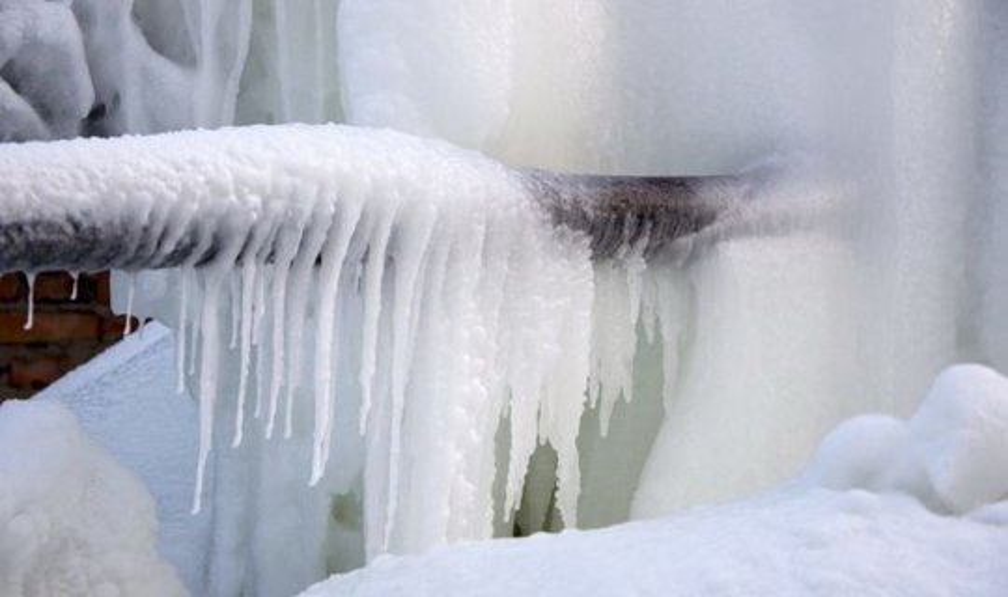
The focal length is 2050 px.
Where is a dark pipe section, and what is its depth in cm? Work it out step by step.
Position in the image: (635, 206)
Edges: (536, 200), (743, 196)
Span in the image = sqrt((743 - 536)^2 + (200 - 196)^2) = 207 px
Physical span: about 33.2 cm
Depth = focal length * physical span / span in the image = 2050 * 33.2 / 207 = 328.8 cm
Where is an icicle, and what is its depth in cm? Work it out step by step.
Position in the image: (404, 336)
Edges: (385, 541), (422, 206)
Span in the image = sqrt((422 - 385)^2 + (541 - 206)^2) = 337 px
Physical span: about 49.1 cm
Depth = focal length * physical span / span in the image = 2050 * 49.1 / 337 = 298.7 cm
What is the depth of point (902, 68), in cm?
385.6
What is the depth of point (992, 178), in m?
4.06
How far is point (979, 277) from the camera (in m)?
4.04
